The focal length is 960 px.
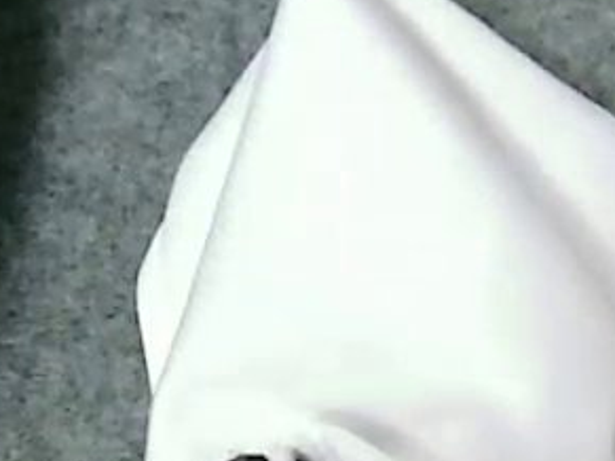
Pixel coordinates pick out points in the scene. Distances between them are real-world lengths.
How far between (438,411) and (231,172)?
4.3 cm

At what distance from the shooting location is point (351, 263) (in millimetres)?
129

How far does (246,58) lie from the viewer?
148mm

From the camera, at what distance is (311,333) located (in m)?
0.130

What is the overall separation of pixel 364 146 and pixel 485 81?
1.9 cm

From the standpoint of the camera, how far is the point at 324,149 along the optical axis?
131 millimetres

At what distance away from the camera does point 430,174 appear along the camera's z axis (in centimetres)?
12.8

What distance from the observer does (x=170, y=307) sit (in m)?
0.137

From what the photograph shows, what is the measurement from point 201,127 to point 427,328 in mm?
48

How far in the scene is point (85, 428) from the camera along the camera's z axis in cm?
14.1

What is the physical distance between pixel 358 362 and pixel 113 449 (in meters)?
0.041

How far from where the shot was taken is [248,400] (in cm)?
13.0

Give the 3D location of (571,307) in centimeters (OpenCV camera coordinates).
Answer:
(3.4, 1.0, 12.4)

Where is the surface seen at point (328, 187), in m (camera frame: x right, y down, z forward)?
(0.003, -0.006, 0.131)

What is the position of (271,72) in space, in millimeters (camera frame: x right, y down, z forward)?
(-5, -21, 133)

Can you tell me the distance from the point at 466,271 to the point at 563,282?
0.013 metres

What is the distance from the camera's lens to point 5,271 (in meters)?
0.146

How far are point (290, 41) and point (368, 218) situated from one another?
0.086ft
